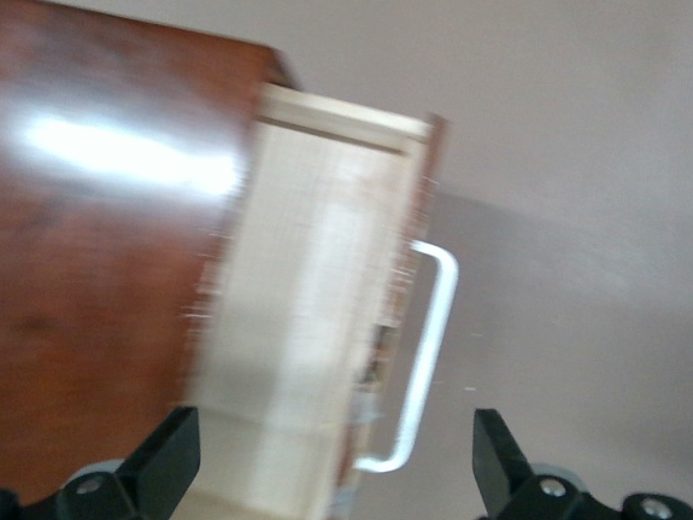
Is the spot at <446, 421> farther from the camera than the spot at <283, 240>, or is it the other way around?
[A] the spot at <283, 240>
[B] the spot at <446, 421>
B

For my depth test, please say which of the spot at <661, 72> and the spot at <57, 502> is the farther object.
[A] the spot at <57, 502>
[B] the spot at <661, 72>
B

how far between the spot at <446, 421> and the spot at <57, 502>
[A] 41.4 centimetres
[B] 22.9 centimetres
[C] 134.4 centimetres
[D] 74.5 centimetres
A

At what distance from the camera does the spot at <485, 364> appear?
[A] 46.4 centimetres
[B] 26.4 centimetres
A

